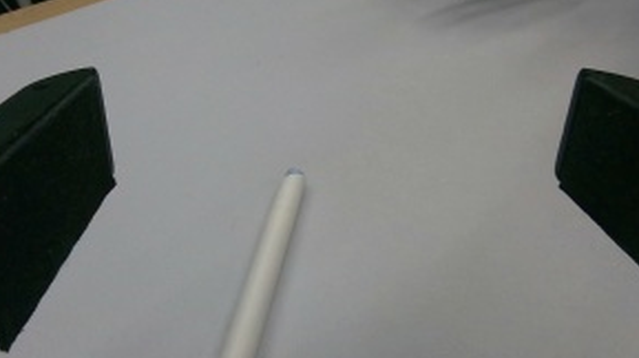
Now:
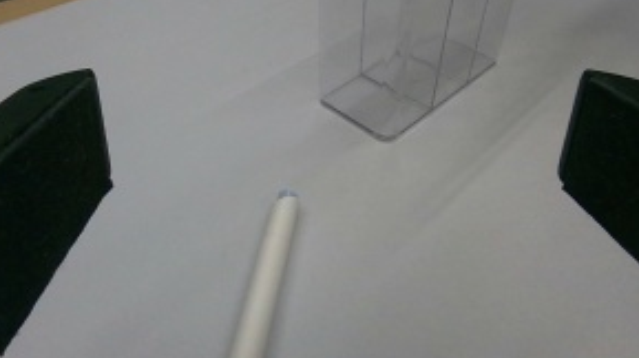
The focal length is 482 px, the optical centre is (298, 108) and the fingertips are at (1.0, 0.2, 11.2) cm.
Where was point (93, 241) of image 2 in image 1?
[100, 241]
